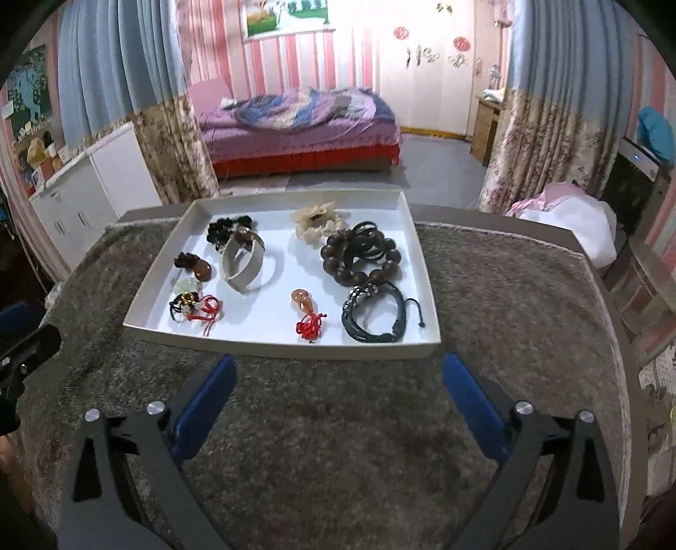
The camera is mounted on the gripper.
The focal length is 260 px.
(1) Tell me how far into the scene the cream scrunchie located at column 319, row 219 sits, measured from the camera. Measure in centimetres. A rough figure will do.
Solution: Maybe 35 centimetres.
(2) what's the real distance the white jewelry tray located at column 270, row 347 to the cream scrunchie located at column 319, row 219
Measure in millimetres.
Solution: Around 194 millimetres, point to point.
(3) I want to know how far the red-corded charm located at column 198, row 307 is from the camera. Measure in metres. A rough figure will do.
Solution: The depth is 0.26 metres.
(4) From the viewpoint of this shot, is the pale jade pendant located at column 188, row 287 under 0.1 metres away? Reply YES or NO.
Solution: NO
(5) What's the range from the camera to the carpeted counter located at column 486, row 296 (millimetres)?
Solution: Approximately 269 millimetres.
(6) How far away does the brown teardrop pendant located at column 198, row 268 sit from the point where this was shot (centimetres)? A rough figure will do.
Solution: Estimated at 30 centimetres.
